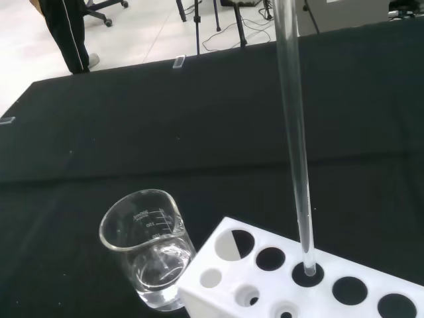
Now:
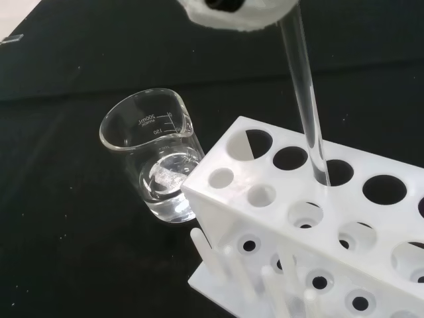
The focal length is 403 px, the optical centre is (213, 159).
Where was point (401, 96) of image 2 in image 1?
[363, 189]
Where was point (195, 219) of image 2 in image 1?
[184, 308]
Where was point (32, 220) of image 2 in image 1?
[26, 308]
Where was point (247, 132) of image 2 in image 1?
[233, 231]
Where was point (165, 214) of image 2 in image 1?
[154, 301]
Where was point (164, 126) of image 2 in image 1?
[156, 219]
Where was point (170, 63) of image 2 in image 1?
[157, 151]
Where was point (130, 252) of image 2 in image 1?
out of view
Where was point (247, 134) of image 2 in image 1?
[233, 233]
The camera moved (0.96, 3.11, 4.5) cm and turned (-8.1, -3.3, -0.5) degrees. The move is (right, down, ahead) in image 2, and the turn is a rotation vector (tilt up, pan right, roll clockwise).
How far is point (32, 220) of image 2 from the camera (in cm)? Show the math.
Match in image 1: (26, 308)
Lens distortion: small
Corrected for the turn = (26, 308) rotated by (8.1, 3.3, 0.5) degrees = (59, 242)
Disparity in x = 59 - 32 = 27 px
Pixels from centre = 59 - 213 = -154 px
Depth = (focal length × move right - pixels from centre × move ahead) / disparity = (403 × 0.96 - (-154) × 4.5) / 27 = (386.88 - (-693)) / 27 = 1079.88 / 27 = 40.0 cm
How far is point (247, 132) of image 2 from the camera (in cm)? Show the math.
Match in image 1: (233, 231)
Lens distortion: small
Corrected for the turn = (233, 231) rotated by (8.1, 3.3, 0.5) degrees = (256, 174)
Disparity in y = 174 - 132 = 42 px
Pixels from centre = 174 - 159 = 15 px
Depth = (focal length × move down - pixels from centre × move ahead) / disparity = (403 × 3.11 - 15 × 4.5) / 42 = (1253.33 - 67.5) / 42 = 1185.83 / 42 = 28.2 cm
